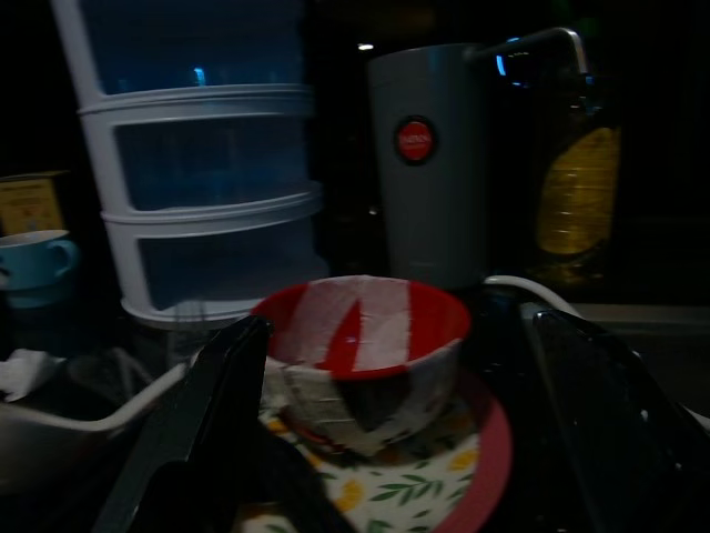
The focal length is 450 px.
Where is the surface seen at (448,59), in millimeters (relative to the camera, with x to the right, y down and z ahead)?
(81, -186, 408)

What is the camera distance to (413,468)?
0.23 metres

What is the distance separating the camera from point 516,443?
26.6cm

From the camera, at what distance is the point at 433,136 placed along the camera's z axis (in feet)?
1.40

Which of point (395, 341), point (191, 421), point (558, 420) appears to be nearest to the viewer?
point (191, 421)

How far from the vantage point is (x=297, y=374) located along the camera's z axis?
201 millimetres

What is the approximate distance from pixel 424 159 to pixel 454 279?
129mm

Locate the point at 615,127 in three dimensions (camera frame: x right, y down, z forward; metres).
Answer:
(0.259, -0.139, 0.455)

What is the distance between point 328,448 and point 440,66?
341 mm

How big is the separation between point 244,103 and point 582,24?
1.072 ft

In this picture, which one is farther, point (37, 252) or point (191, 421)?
point (37, 252)

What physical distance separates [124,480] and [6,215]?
2.082 feet

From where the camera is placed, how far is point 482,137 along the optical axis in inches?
17.44

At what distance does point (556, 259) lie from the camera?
0.50m

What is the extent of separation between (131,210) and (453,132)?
312 millimetres

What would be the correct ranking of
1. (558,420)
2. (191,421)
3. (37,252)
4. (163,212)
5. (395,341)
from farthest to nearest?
(37,252) → (163,212) → (395,341) → (558,420) → (191,421)

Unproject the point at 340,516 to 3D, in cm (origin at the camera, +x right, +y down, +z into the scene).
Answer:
(-0.9, 11.4, 20.2)

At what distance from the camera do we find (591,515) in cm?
7.8

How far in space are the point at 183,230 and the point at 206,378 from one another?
35.6 cm

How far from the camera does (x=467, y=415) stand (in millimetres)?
260

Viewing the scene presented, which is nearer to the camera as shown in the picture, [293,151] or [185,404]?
[185,404]

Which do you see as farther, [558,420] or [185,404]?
[558,420]

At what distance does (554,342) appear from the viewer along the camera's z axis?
3.85 inches
